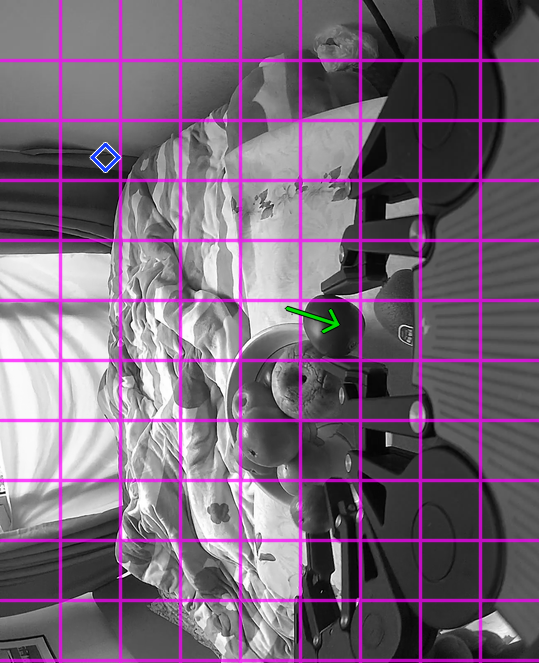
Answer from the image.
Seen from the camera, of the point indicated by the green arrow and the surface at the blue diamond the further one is the surface at the blue diamond.
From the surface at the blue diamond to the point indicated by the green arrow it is 132.3 cm.
